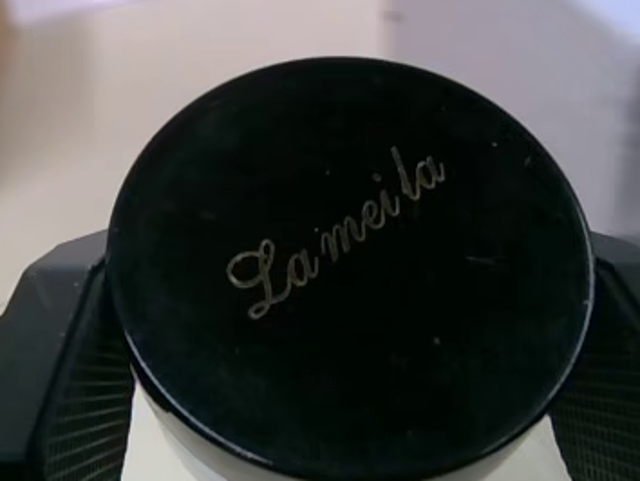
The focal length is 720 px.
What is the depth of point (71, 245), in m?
0.079
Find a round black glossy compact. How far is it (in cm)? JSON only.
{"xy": [349, 259], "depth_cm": 7.1}
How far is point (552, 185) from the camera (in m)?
0.074
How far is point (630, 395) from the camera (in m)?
0.066
